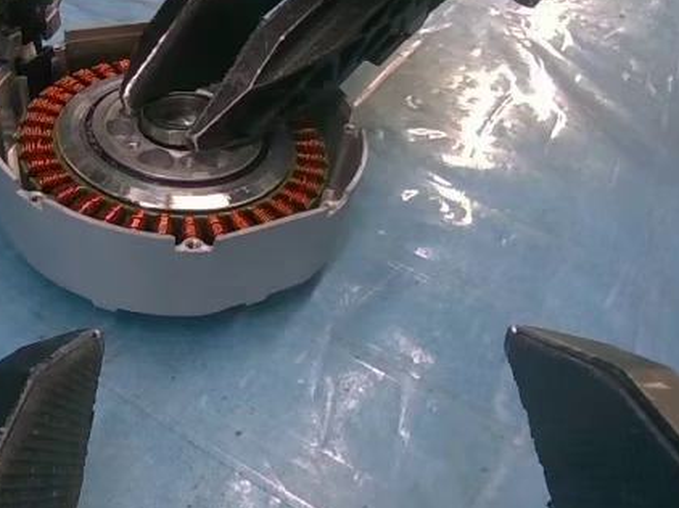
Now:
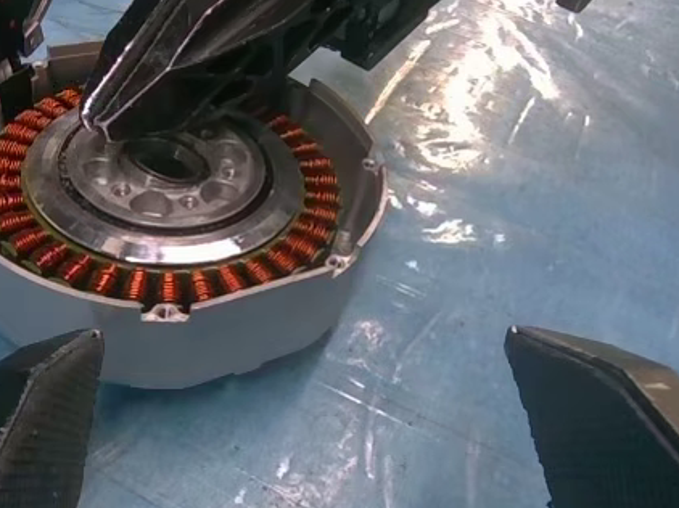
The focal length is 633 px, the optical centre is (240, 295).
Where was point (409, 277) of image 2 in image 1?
[376, 241]
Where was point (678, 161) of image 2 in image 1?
[641, 159]
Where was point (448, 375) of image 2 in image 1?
[396, 321]
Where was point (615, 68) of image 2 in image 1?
[596, 74]
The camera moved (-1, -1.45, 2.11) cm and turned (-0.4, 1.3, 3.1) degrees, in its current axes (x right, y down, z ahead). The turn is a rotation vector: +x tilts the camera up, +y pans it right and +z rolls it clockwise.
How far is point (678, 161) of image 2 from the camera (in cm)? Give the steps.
Match in image 1: (641, 159)
Lens distortion: small
With the camera's turn undone = (641, 159) rotated by (0.4, -1.3, -3.1) degrees = (614, 135)
Shift in x = 614 - 678 = -64 px
Pixels from centre = 614 - 240 = 374 px
Depth = (focal length × move right - pixels from centre × move ahead) / shift = (633 × (-1) - 374 × 2.11) / (-64) = (-633 - 789.14) / (-64) = -1422.14 / (-64) = 22.2 cm
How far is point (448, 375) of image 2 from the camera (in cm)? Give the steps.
Match in image 1: (396, 321)
Lens distortion: small
With the camera's turn undone = (396, 321) rotated by (0.4, -1.3, -3.1) degrees = (382, 308)
Shift in y = 308 - 375 = -67 px
Pixels from centre = 308 - 295 = 13 px
Depth = (focal length × move down - pixels from centre × move ahead) / shift = (633 × (-1.45) - 13 × 2.11) / (-67) = (-917.85 - 27.43) / (-67) = -945.28 / (-67) = 14.1 cm
